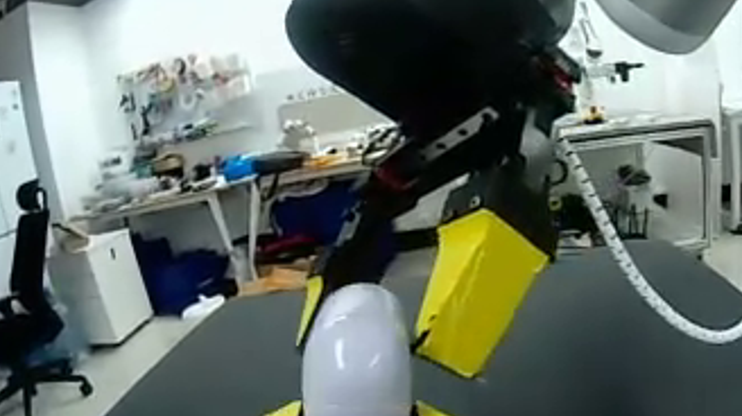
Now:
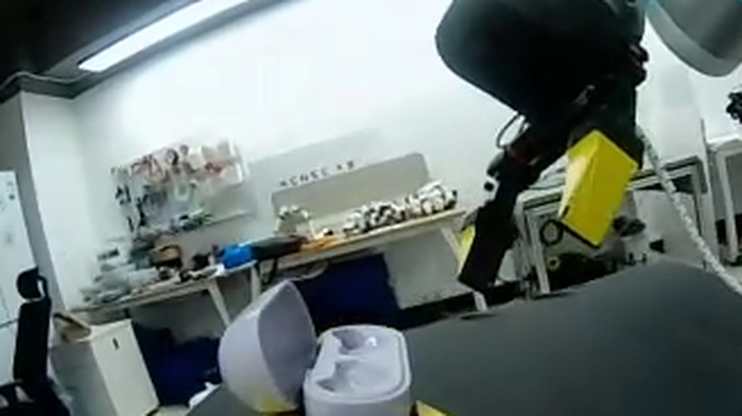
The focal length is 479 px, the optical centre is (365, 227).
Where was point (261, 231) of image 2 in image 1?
[264, 144]
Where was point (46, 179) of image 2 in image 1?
[50, 88]
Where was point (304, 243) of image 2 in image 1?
[306, 159]
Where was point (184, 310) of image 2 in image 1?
[182, 220]
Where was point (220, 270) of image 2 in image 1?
[221, 182]
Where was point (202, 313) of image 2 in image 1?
[200, 224]
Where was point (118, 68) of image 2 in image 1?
out of view
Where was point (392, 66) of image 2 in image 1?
out of view
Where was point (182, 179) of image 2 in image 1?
[188, 89]
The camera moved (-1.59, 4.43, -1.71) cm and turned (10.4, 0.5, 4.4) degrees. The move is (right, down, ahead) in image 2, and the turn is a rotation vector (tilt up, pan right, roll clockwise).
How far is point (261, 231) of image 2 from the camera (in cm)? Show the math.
Same point in image 1: (264, 144)
Lens distortion: small
Without the rotation = (264, 144) rotated by (-10.4, -0.5, -4.4) degrees = (258, 240)
Shift in y = 240 - 231 = 9 px, too small to triangulate
Depth: about 325.4 cm
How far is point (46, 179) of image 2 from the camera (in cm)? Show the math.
Same point in image 1: (50, 88)
Lens distortion: too large to triangulate
Depth: about 306.6 cm
